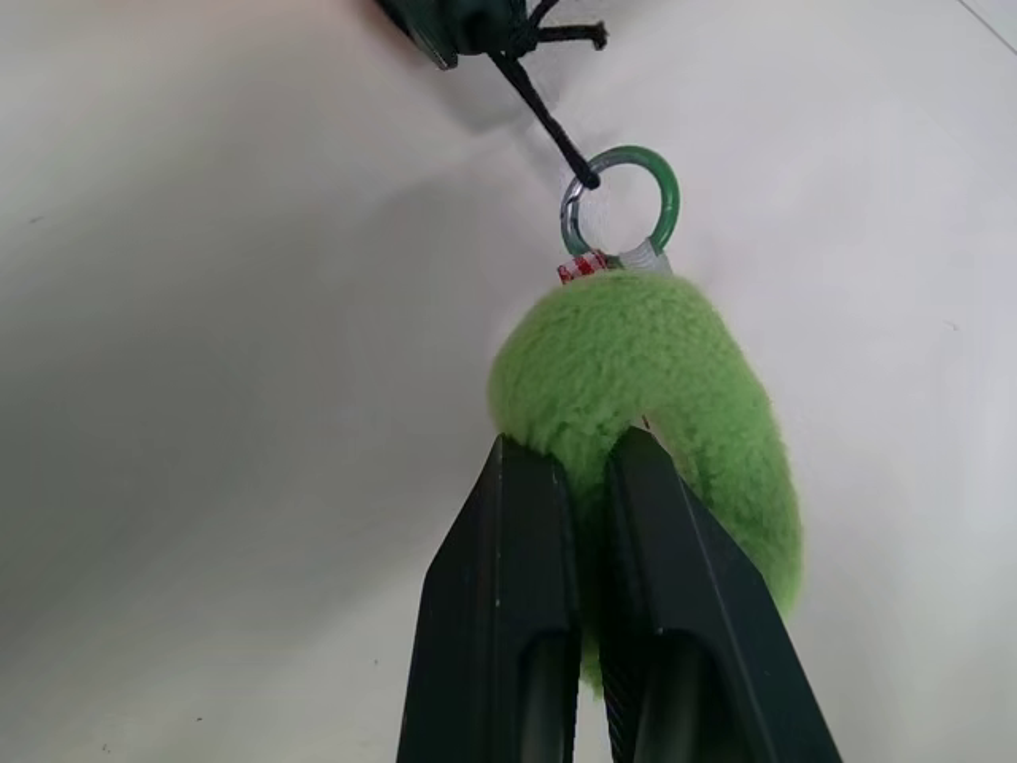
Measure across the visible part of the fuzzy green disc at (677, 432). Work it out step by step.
Actual span: about 5.5 cm
Edges: (537, 304), (802, 547)
Span in pixels = sqrt((802 - 537)^2 + (547 - 304)^2) = 360 px
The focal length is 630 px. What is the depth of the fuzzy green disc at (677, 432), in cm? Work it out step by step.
Depth = focal length * actual span / span in pixels = 630 * 5.5 / 360 = 9.6 cm
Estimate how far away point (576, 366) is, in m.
0.08
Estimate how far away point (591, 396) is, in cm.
8.2
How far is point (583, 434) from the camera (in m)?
0.08
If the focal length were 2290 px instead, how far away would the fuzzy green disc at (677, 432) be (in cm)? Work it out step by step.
Depth = focal length * actual span / span in pixels = 2290 * 5.5 / 360 = 35.0 cm
